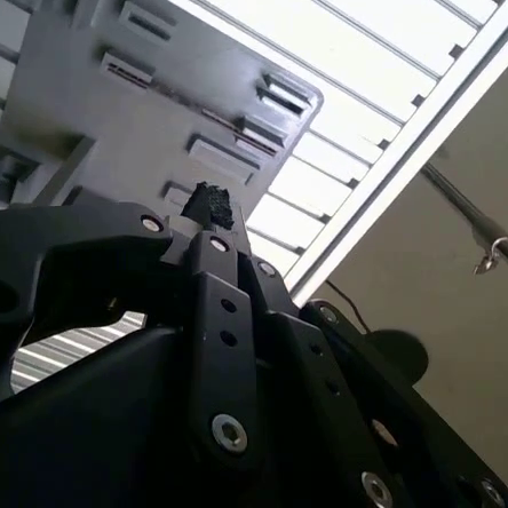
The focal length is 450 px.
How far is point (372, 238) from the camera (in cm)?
136.2
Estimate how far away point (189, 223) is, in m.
0.135
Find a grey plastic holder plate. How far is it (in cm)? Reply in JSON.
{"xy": [121, 70], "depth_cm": 31.8}
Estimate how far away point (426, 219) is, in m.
1.322
